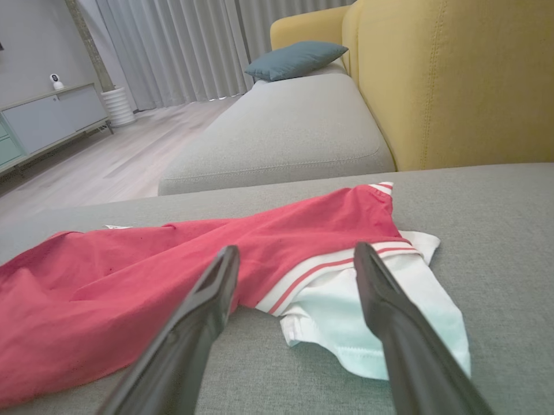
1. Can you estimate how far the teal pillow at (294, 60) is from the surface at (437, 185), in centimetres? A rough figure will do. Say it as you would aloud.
One hundred forty-five centimetres.
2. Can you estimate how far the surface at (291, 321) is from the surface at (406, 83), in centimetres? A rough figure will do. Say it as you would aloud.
Fifty centimetres.
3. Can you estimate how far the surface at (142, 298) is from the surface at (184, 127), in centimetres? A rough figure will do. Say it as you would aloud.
Two hundred seventy-four centimetres.
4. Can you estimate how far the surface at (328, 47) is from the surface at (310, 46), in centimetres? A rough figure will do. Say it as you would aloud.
Eleven centimetres.
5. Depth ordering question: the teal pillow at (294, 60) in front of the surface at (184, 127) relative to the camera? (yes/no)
Yes.
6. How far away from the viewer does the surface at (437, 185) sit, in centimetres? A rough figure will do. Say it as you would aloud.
Thirty-six centimetres.
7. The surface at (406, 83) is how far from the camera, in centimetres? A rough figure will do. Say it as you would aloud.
Fifty-two centimetres.
